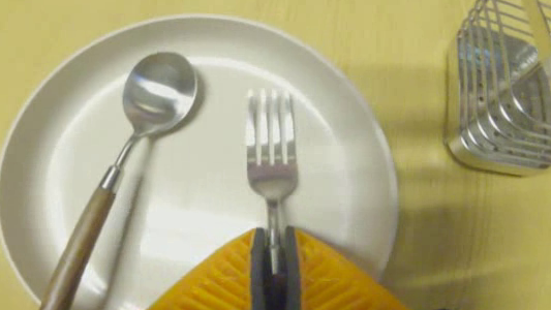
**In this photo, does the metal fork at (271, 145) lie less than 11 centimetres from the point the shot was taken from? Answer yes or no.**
no

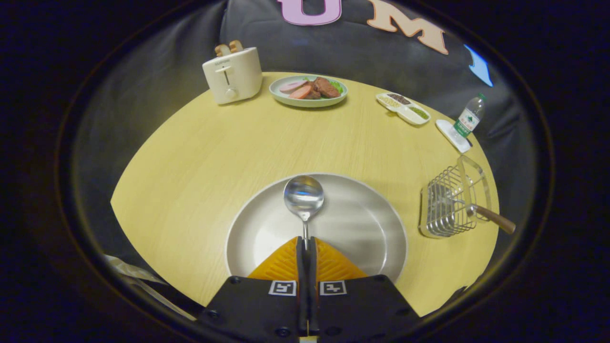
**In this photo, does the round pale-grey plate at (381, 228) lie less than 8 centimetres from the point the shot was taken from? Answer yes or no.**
no

